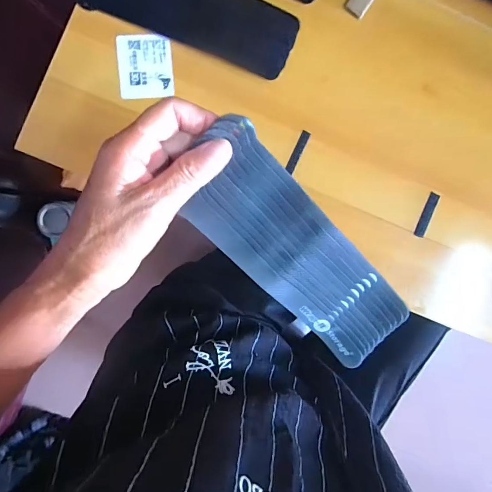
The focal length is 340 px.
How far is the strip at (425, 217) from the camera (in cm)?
34.8
